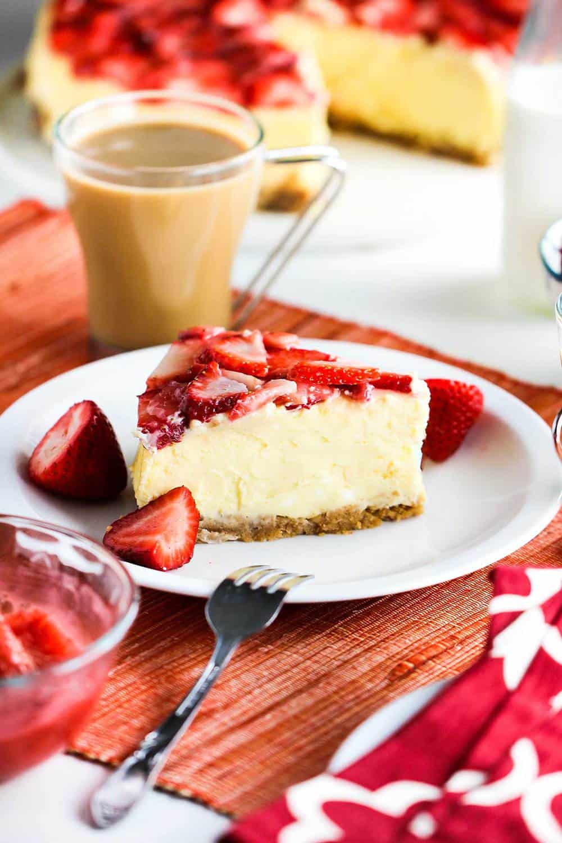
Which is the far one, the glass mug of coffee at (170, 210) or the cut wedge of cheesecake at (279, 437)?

glass mug of coffee

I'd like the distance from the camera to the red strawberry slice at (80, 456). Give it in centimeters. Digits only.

65.8

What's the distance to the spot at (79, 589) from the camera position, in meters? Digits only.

0.566

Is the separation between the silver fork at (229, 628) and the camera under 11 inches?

No.

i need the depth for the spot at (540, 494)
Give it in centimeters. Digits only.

65.8

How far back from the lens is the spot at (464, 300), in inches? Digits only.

35.0

